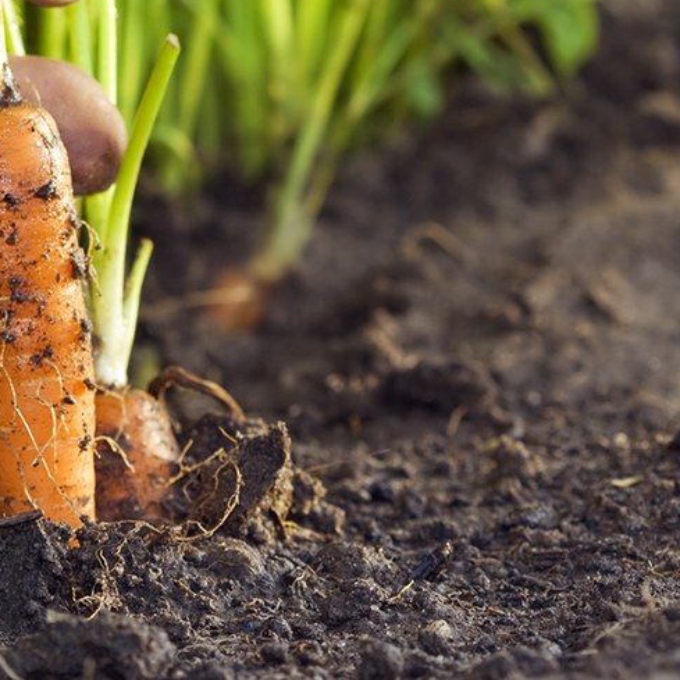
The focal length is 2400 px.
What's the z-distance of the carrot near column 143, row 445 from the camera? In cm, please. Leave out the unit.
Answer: 39.1
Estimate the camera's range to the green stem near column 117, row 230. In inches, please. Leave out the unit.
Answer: 15.5
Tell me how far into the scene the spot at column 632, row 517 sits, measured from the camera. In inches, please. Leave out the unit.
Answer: 15.4
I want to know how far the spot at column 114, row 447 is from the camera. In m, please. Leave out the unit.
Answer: 0.380
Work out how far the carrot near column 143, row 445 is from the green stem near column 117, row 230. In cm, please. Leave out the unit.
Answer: 3.6
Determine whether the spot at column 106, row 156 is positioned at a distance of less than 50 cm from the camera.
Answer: yes
